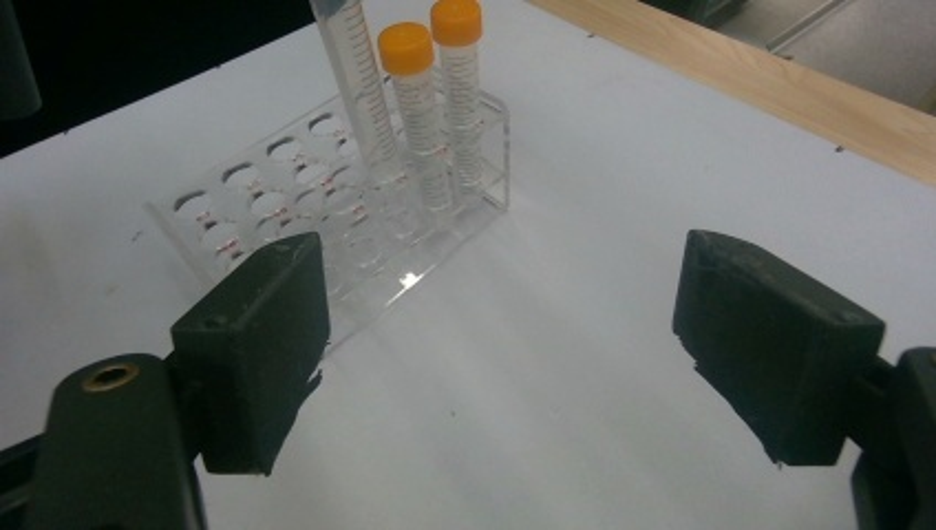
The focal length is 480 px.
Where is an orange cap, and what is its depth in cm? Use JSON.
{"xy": [447, 32], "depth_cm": 19.0}
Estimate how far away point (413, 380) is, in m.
0.23
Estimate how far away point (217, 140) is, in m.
0.35
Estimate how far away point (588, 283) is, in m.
0.25
